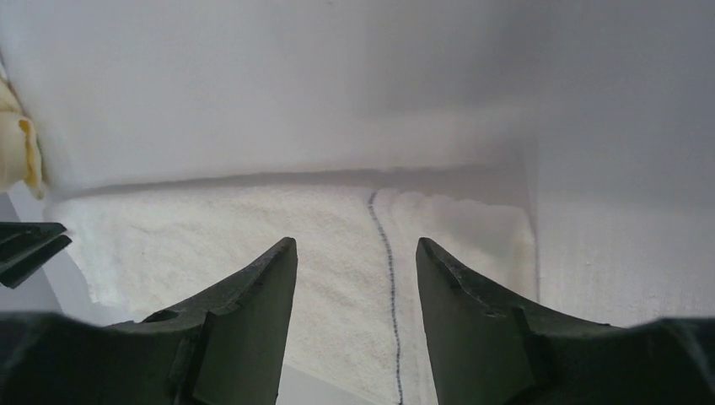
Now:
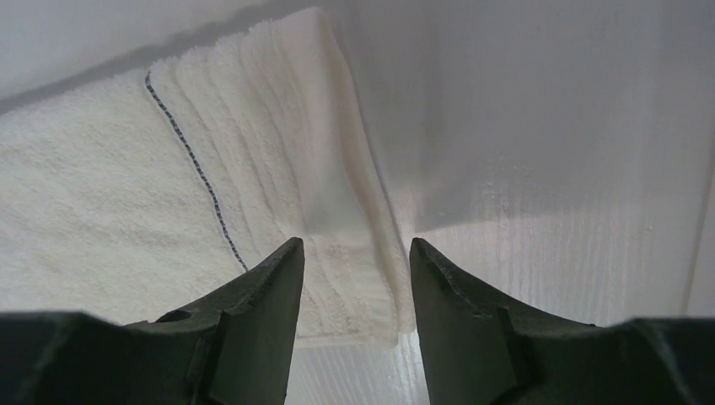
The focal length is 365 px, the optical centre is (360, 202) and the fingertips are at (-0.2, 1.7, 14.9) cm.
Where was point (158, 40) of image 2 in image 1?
[383, 167]
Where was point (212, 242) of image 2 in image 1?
[379, 316]
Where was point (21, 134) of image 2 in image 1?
[271, 203]
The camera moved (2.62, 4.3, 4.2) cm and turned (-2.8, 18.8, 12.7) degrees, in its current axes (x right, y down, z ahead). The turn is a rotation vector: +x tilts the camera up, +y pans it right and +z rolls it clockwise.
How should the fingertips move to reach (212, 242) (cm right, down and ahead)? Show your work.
Match in image 1: (379, 316)
Lens distortion: small
Without the rotation = (379, 316) rotated by (2.8, -18.8, -12.7) degrees = (282, 306)
Shift in x = 282 − 212 = 70 px
Pixels from centre = 282 − 360 = -78 px
Depth = (focal length × move right − pixels from centre × move ahead) ÷ shift = (365 × 2.62 − (-78) × 4.2) ÷ 70 = (956.3 − (-327.6)) ÷ 70 = 1283.9 ÷ 70 = 18.3 cm
Right of the camera = (x − centre x) × depth ÷ focal length = (212 − 360) × 18.3 ÷ 365 = -7.4 cm
Down from the camera = (y − centre y) × depth ÷ focal length = (242 − 202) × 18.3 ÷ 365 = 2.0 cm
Offset = (right, down, depth) − fingertips = (-7.4, 2.0, 18.3) − (-0.2, 1.7, 14.9) = (-7.2, 0.3, 3.4) cm
Would the fingertips close on that exact spot? no
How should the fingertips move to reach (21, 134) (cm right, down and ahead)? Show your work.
Match in image 1: (271, 203)
Lens distortion: small
Without the rotation = (271, 203) rotated by (2.8, -18.8, -12.7) degrees = (129, 221)
Shift in x = 129 − 21 = 108 px
Pixels from centre = 129 − 360 = -231 px
Depth = (focal length × move right − pixels from centre × move ahead) ÷ shift = (365 × 2.62 − (-231) × 4.2) ÷ 108 = (956.3 − (-970.2)) ÷ 108 = 1926.5 ÷ 108 = 17.8 cm
Right of the camera ≈ -16.8 cm
Down from the camera ≈ -3.4 cm
Offset = (right, down, depth) − fingertips = (-16.8, -3.4, 17.8) − (-0.2, 1.7, 14.9) = (-16.6, -5.1, 2.9) cm
Would the fingertips close on that exact spot? no
